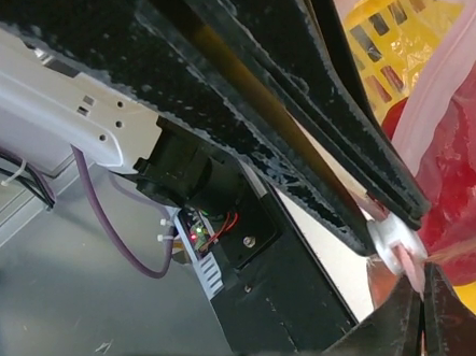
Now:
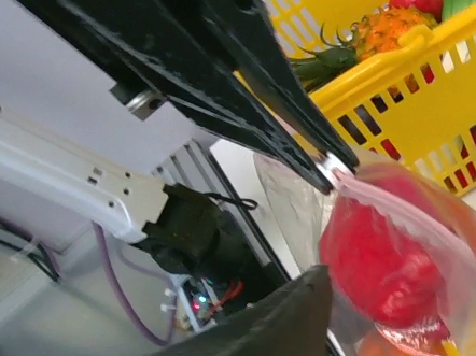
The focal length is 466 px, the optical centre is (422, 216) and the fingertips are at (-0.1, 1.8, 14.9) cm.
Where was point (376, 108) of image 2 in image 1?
[375, 29]
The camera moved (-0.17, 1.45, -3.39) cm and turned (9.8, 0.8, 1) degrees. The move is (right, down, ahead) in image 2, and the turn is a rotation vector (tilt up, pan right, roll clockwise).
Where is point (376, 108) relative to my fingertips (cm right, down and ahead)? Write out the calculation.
Same point in image 1: (375, 29)
Lens distortion: small
Corrected for the turn = (375, 29) rotated by (-9.8, -0.8, -1) degrees = (369, 117)
Parallax in y = 117 - 108 = 9 px, too small to triangulate
Estimated depth ~ 38.1 cm
Right of the camera = (x - centre x) * depth / focal length = (376 - 422) * 38.1 / 466 = -3.8 cm
Down from the camera = (y - centre y) * depth / focal length = (108 - 216) * 38.1 / 466 = -8.8 cm
From the fingertips = (right, down, depth) - fingertips = (-3.8, -8.8, 38.1) - (-0.1, 1.8, 14.9) = (-3.7, -10.6, 23.2) cm
If I closed now, would that point be between the fingertips? no
